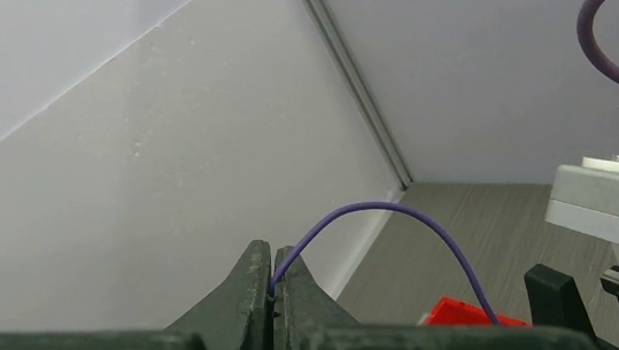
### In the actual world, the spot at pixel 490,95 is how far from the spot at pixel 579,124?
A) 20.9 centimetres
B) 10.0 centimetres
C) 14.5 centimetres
C) 14.5 centimetres

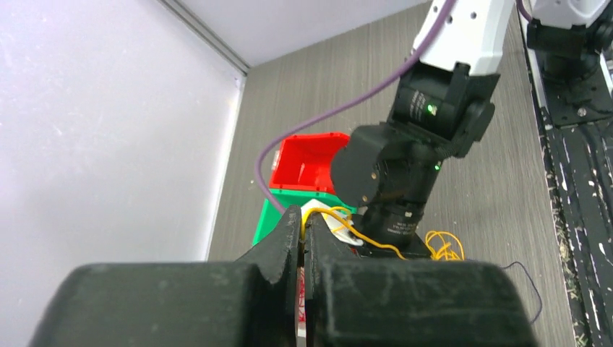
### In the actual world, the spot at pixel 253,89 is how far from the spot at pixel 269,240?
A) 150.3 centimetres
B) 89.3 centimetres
B) 89.3 centimetres

